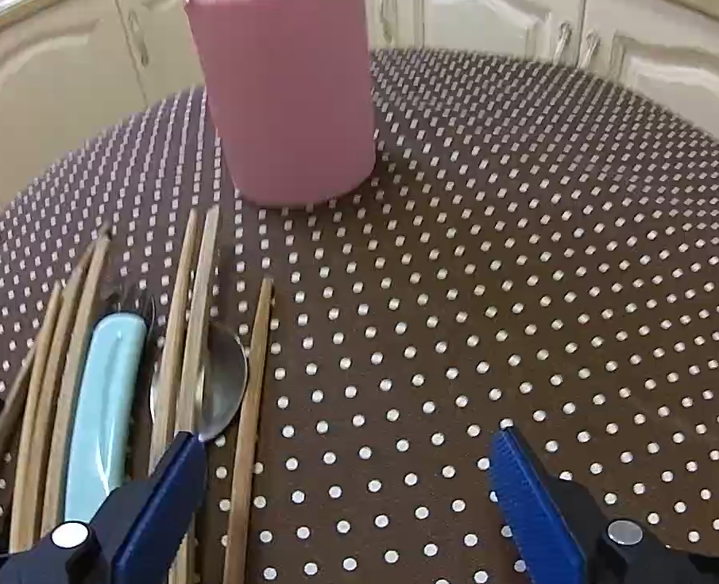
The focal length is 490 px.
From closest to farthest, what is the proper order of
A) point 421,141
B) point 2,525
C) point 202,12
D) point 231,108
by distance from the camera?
point 2,525 < point 202,12 < point 231,108 < point 421,141

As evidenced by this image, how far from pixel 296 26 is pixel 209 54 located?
44 millimetres

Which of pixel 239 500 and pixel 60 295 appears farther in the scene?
pixel 60 295

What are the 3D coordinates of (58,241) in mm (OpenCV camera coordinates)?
(-170, -30, 240)

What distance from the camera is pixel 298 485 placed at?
14.3 centimetres

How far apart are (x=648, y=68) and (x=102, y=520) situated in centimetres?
70.5

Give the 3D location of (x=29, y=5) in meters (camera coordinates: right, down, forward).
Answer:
(-0.656, -0.590, 0.693)

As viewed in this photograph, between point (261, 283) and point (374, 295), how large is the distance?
4.6 cm

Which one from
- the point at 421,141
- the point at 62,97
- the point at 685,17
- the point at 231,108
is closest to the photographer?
the point at 231,108

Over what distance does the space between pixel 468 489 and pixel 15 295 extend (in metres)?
0.23

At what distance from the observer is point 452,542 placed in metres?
0.13

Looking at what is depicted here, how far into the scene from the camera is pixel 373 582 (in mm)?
122

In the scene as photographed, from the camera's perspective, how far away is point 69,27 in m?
0.78

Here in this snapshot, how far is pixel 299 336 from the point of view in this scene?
0.18 meters

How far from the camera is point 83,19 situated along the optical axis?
791 millimetres

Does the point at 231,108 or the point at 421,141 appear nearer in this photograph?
the point at 231,108

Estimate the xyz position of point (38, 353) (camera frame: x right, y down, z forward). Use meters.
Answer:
(-0.127, 0.023, 0.163)

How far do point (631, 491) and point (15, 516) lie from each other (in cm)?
20.0

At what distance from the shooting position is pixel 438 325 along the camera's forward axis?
0.602ft

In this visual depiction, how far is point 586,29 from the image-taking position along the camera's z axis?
559 mm

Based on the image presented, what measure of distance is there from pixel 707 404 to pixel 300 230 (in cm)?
19.0

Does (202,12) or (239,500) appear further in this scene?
(202,12)

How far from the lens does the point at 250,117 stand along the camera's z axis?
0.684 ft
